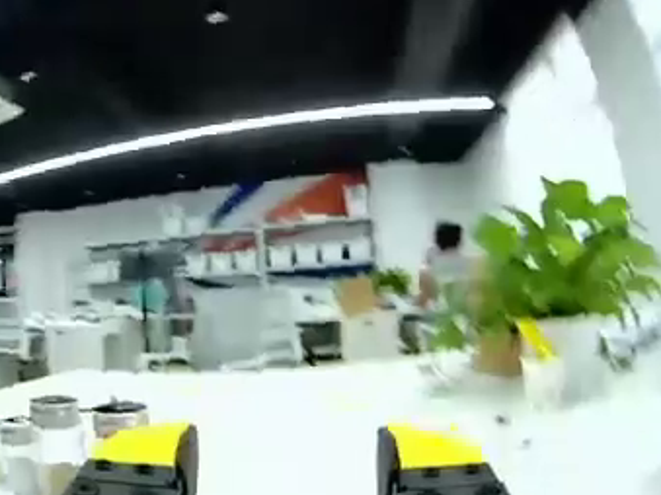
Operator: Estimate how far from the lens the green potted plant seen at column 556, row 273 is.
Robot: 59.2 cm
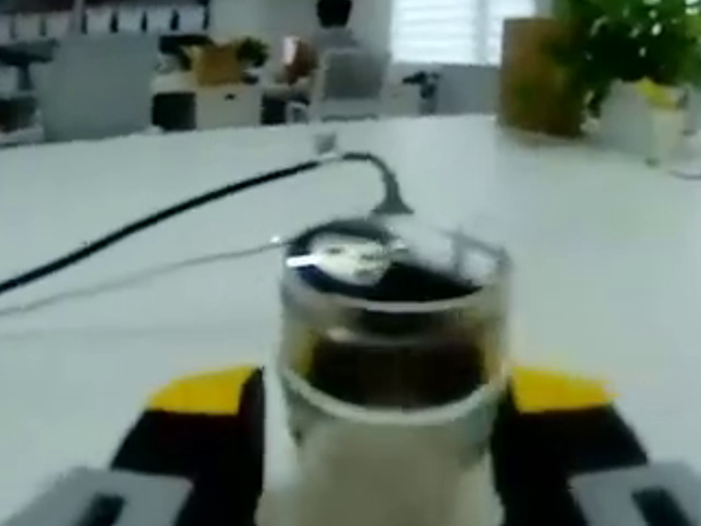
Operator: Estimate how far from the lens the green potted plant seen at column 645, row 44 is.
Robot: 61.3 cm
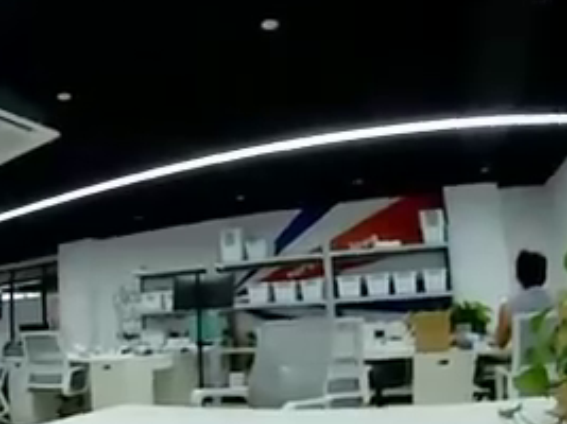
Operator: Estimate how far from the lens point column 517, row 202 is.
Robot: 497.9 cm
